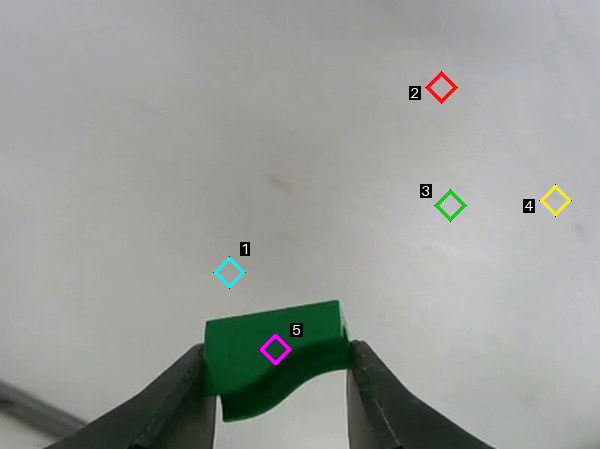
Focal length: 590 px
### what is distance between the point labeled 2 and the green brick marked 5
13.0 cm.

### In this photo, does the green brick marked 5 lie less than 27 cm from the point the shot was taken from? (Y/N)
Y.

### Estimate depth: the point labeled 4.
22.6 cm.

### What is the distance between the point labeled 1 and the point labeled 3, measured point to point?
10.7 cm.

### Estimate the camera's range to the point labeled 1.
28.0 cm.

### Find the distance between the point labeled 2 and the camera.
22.0 cm.

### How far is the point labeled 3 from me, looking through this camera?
23.8 cm.

